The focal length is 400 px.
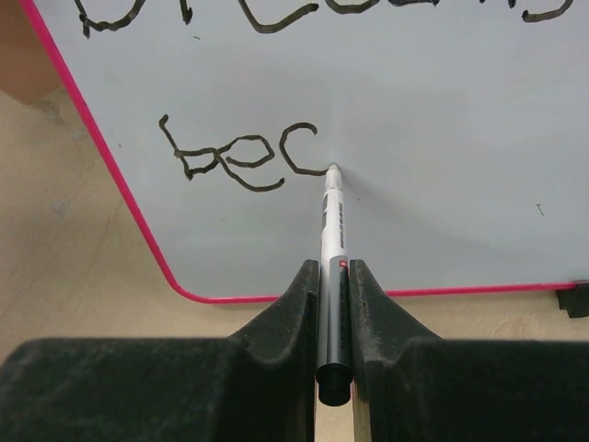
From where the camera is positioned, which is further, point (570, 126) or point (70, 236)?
point (70, 236)

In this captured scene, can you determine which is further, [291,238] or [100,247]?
[100,247]

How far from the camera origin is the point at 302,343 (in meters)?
0.077

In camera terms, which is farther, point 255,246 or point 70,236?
point 70,236

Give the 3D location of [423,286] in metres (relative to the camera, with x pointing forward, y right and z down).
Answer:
(0.262, 0.088, 0.045)

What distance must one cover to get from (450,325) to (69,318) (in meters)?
0.296

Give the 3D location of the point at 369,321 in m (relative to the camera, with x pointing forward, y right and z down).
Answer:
(0.086, 0.017, 0.022)

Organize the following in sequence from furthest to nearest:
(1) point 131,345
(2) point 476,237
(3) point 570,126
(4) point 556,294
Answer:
1. (4) point 556,294
2. (2) point 476,237
3. (3) point 570,126
4. (1) point 131,345

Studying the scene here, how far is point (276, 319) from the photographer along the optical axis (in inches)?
3.53

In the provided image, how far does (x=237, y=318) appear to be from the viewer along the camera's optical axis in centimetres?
31.0

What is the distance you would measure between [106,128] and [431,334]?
7.73 inches

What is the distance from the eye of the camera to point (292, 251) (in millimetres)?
255

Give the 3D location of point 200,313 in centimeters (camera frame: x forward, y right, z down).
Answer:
(31.6, -7.2, 7.1)

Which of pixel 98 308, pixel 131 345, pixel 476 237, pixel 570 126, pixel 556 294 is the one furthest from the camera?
pixel 98 308

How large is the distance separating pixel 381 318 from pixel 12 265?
1.206 ft

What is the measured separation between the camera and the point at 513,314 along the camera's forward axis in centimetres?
27.3

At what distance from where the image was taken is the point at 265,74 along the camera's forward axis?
0.188m

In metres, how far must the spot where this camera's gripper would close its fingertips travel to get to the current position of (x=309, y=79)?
0.092

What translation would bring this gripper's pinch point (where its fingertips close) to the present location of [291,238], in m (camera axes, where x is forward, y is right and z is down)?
(0.099, -0.017, -0.007)

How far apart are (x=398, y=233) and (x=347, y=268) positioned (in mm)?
108

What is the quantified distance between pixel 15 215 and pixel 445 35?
0.371m

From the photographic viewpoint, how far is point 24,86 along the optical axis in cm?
37.8

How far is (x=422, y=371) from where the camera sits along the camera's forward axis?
0.125 ft

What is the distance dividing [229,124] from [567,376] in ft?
0.636

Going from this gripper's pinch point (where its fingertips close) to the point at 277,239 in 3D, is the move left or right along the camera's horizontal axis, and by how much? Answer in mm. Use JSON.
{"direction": "left", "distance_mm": 25}

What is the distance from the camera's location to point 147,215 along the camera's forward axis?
0.248 meters

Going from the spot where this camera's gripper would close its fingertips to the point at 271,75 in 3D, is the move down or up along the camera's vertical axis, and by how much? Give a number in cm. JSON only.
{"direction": "up", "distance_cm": 8.5}
